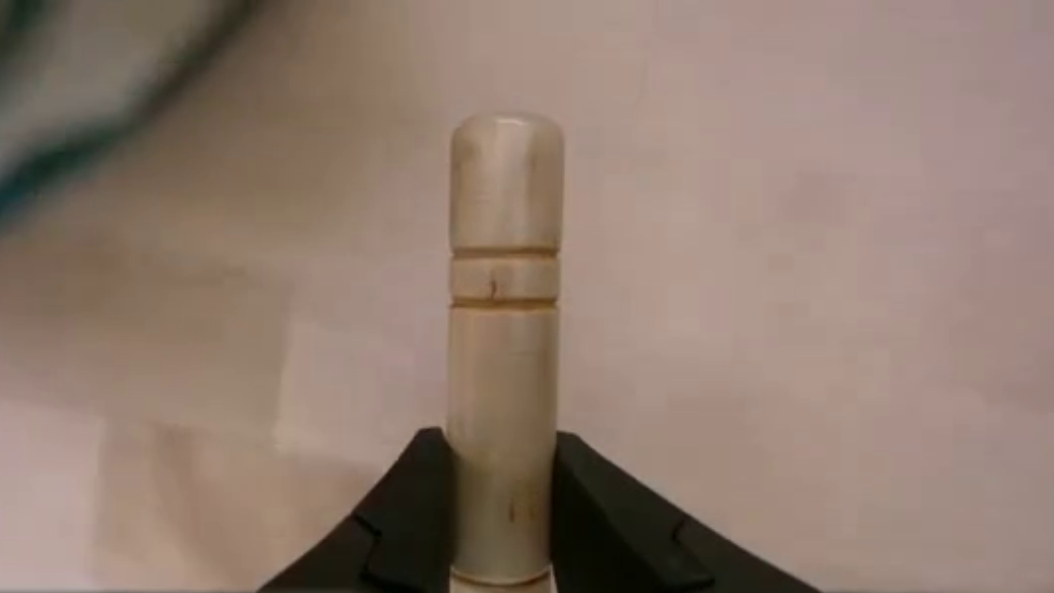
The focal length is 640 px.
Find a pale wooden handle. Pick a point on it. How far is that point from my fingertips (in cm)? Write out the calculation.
Where the fingertips would meet: at (505, 464), depth ≈ 10.9 cm
Pale wooden handle: at (510, 145), depth ≈ 9.2 cm
Forward = object depth - fingertip depth = 9.2 - 10.9 = -1.7 cm
Right of the fingertips ≈ -0.1 cm
Down from the fingertips ≈ -4.8 cm
Distance = sqrt(forward^2 + right^2 + down^2) = sqrt((-1.7)^2 + (-0.1)^2 + (-4.8)^2) = 5.1 cm
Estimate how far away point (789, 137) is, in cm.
15.2
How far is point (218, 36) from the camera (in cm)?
16.8
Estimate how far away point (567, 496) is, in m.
0.088
